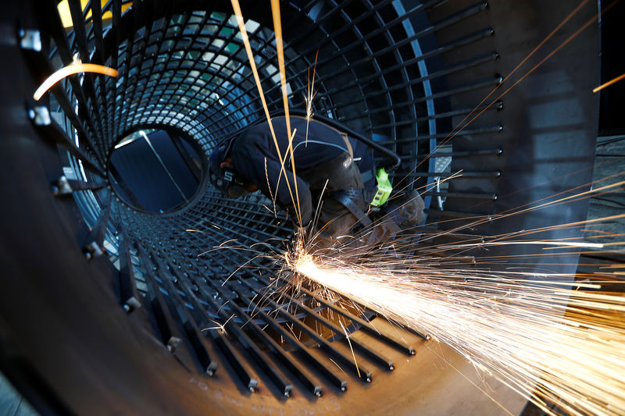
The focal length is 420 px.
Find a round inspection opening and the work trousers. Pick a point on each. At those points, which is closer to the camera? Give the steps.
Round inspection opening: at (156, 168), depth ≈ 453.2 cm
Work trousers: at (338, 215), depth ≈ 226.8 cm
Depths: 226.8 < 453.2
Answer: work trousers
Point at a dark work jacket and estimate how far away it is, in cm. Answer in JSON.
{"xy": [305, 157], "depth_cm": 211.9}
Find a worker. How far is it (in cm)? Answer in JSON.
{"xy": [312, 180], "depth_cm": 220.4}
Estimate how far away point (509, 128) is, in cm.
170.5
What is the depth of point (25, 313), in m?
0.786
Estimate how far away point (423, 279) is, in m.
2.005
